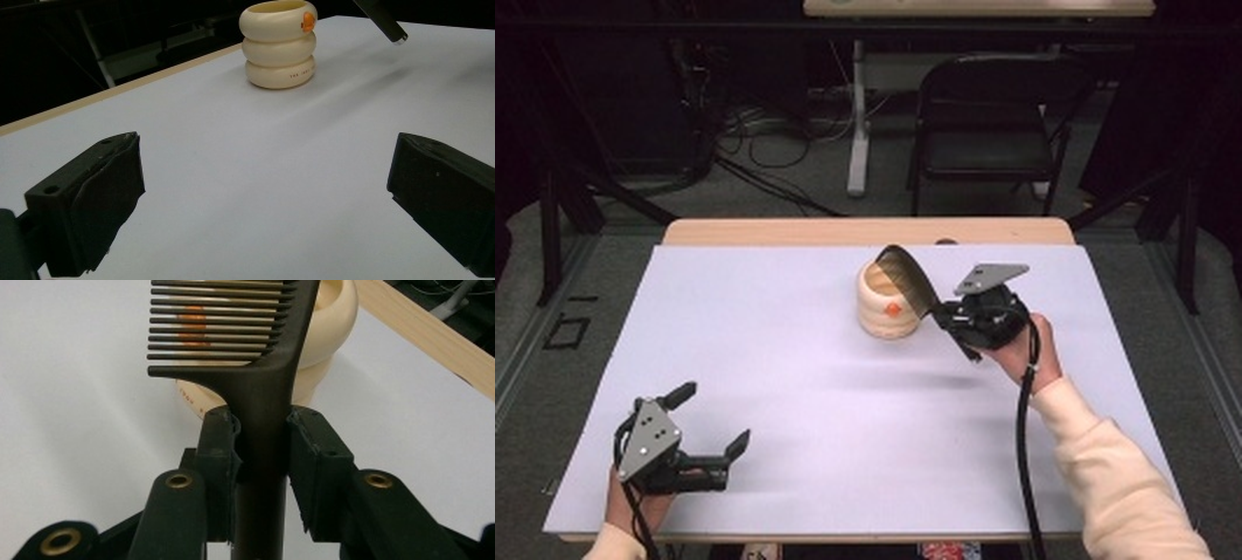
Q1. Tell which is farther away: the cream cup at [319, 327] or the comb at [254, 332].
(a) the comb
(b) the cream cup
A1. (b)

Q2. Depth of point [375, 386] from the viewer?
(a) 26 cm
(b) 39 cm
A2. (a)

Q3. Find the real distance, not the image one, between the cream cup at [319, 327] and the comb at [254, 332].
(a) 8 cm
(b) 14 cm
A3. (a)

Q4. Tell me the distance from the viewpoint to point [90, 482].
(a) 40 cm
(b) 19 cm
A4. (b)

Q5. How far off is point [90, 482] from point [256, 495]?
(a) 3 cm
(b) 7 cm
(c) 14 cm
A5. (c)

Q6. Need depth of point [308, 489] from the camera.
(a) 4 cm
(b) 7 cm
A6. (b)

